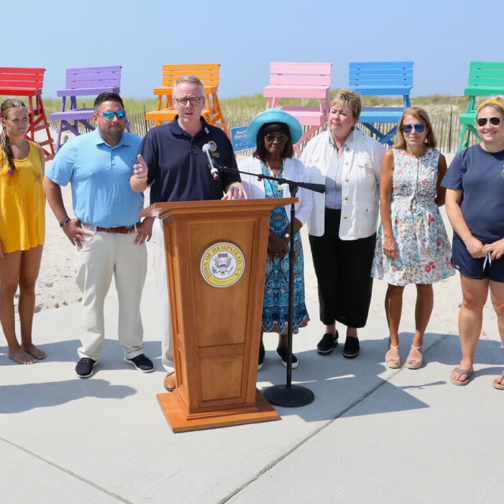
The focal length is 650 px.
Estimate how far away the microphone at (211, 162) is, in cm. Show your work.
Opposite edges: (206, 143), (217, 177)
True size across the line of sight ≈ 20.3 cm
Size in the image = √((217 - 206)² + (177 - 143)²) = 36 px
Depth = focal length × true size / size in the image = 650 × 20.3 / 36 = 366.5 cm
